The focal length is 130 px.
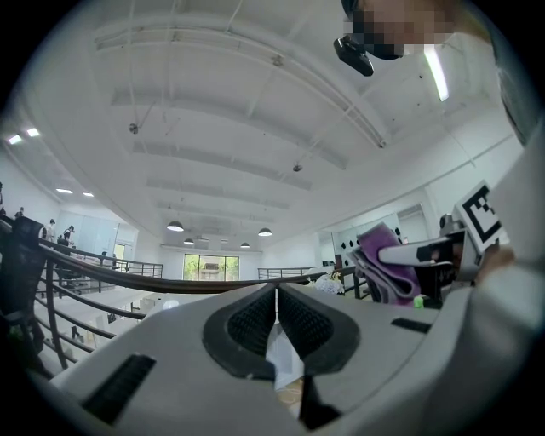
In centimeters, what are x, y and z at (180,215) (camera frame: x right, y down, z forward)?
(-421.4, -12.3, 505.1)

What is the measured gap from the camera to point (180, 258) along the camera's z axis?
5630 mm

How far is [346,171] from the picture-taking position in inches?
139.42

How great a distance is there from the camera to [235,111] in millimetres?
1989

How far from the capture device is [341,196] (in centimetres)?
369.7

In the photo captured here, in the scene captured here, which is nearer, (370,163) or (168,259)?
(370,163)

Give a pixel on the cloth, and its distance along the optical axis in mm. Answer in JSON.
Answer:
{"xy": [387, 268], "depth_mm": 146}

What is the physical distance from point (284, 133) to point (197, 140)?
2056 millimetres

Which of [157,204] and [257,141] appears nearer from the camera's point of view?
[257,141]

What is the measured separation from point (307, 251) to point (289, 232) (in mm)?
1201

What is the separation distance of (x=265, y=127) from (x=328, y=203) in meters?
2.995

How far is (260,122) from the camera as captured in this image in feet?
7.373

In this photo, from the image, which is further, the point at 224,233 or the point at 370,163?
the point at 224,233

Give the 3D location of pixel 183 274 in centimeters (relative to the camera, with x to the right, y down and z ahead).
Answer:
(-460.5, 291.8, 547.0)

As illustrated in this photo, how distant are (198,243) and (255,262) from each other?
123.11 inches

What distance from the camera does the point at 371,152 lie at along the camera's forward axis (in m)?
2.810

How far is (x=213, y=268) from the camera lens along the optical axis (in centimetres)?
600.3

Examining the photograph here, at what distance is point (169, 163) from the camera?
2907mm
